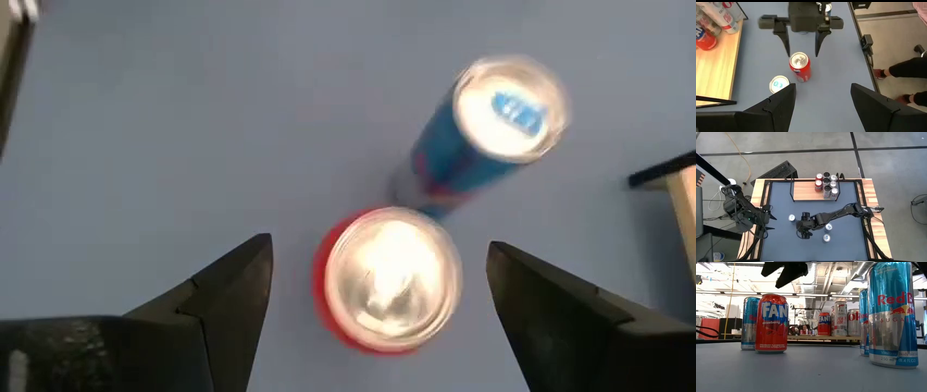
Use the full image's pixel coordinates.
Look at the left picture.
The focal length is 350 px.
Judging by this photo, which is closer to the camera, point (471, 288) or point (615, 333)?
point (615, 333)

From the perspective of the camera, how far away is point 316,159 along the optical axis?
1.013 ft

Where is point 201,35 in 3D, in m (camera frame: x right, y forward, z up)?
(-0.140, 0.331, 0.153)

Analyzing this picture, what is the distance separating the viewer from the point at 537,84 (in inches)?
6.33

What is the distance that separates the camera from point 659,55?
0.37 meters

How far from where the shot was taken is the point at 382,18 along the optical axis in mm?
359

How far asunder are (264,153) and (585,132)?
30.9 centimetres

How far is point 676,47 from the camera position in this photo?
37.8 cm

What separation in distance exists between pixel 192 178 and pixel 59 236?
0.346 feet

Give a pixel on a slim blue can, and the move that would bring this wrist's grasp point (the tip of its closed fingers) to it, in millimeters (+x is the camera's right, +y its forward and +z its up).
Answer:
(495,120), offset (55, 49, 53)

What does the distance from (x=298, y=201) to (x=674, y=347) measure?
0.858 feet

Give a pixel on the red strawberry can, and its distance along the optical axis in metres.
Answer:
(382, 276), 0.145 metres

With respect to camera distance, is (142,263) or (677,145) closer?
(142,263)

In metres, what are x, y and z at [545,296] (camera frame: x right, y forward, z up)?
(0.044, 0.079, -0.022)

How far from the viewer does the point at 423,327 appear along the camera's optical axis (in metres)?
0.14

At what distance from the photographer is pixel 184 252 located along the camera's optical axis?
274mm

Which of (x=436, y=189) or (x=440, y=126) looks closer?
(x=440, y=126)

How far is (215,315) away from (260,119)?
266mm

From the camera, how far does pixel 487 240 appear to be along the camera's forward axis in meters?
0.30
